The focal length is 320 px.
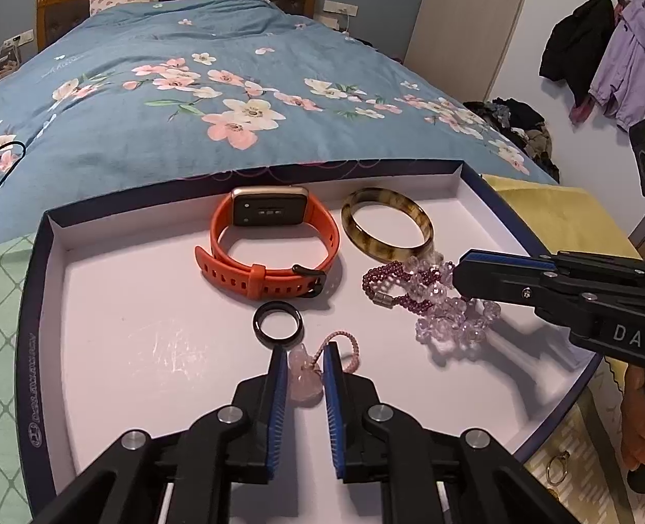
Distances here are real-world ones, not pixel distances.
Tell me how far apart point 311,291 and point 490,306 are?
102 millimetres

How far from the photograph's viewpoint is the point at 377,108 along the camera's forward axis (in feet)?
2.03

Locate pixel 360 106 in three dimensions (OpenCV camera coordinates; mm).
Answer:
(83, -322, 600)

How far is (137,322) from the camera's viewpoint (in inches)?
4.94

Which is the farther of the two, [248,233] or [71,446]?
[248,233]

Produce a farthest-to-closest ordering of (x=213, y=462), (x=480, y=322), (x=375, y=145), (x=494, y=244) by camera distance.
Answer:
(x=375, y=145)
(x=494, y=244)
(x=480, y=322)
(x=213, y=462)

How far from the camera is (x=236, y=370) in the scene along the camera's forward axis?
12.4 centimetres

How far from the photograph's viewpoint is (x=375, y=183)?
0.21m

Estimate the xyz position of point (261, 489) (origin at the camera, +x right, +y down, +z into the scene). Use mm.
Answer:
(-21, 84, 94)

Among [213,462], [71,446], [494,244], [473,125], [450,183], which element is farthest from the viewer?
[473,125]

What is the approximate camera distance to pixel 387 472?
0.06 meters

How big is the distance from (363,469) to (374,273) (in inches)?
4.57

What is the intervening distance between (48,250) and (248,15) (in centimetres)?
161.5

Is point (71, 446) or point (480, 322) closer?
point (71, 446)

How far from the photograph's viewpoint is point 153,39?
2.252ft

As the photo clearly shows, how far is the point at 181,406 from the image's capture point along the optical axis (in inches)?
4.24

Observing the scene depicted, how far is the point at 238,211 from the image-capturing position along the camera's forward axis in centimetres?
16.5

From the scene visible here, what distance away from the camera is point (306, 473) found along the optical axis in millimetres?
102

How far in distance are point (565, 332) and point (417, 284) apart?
135mm

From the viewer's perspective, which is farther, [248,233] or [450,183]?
[450,183]

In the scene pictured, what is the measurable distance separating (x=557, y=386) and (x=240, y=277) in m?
0.20

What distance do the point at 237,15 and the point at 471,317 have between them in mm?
1650

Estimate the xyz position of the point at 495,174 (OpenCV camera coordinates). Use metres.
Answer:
(0.325, -0.166, 0.519)
